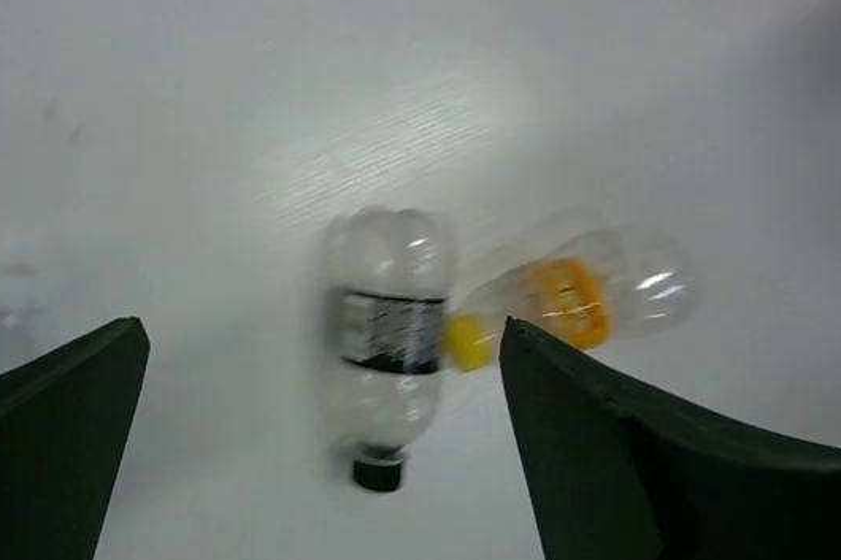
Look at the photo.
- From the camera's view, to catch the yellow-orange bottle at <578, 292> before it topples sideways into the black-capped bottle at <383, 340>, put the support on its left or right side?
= left
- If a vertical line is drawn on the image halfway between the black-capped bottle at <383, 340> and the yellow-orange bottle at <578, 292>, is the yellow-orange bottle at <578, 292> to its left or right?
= right
